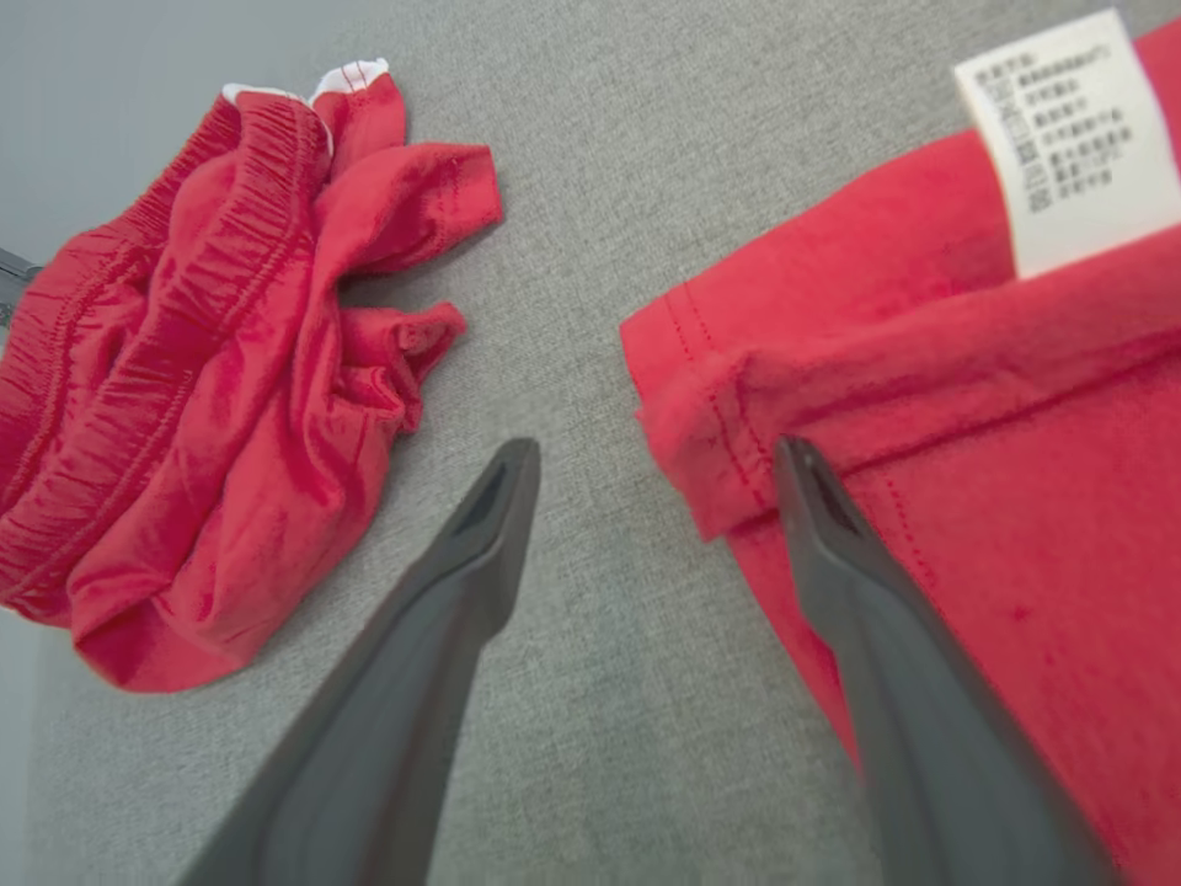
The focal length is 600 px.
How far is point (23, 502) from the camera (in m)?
0.142
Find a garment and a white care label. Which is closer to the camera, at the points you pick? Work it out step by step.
Garment: at (161, 490), depth: about 14.3 cm
White care label: at (1058, 94), depth: about 8.2 cm
Depths: 8.2 < 14.3
Closer: white care label
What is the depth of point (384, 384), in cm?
15.5
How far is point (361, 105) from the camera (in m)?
0.225
